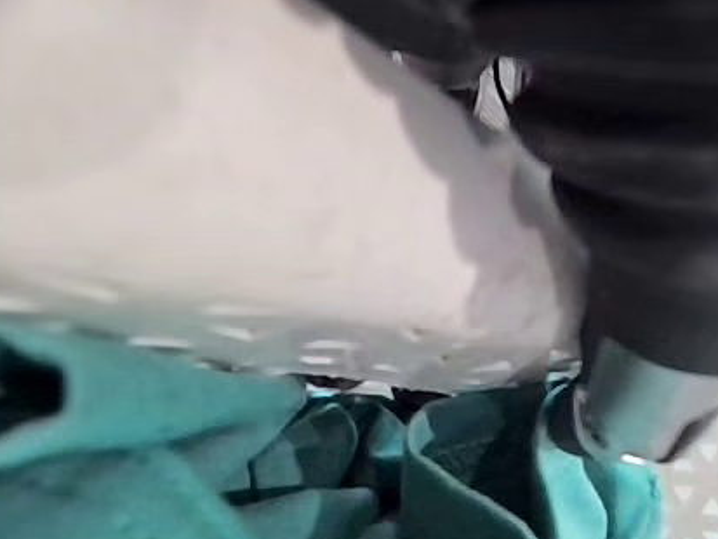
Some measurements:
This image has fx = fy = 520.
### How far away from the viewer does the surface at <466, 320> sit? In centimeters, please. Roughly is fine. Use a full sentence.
Measured from the camera, the surface at <466, 320> is 8 cm away.

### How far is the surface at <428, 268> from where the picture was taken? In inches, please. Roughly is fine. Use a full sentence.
The camera sees the surface at <428, 268> at a depth of 3 in.

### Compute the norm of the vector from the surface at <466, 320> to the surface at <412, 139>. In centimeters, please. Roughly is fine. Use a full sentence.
The vector from the surface at <466, 320> to the surface at <412, 139> has a length of 3 cm.

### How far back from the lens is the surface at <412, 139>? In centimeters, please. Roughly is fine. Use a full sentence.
In this image, the depth of the surface at <412, 139> is roughly 6 cm.

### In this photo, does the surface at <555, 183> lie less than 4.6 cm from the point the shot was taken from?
nope

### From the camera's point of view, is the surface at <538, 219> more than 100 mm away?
nope

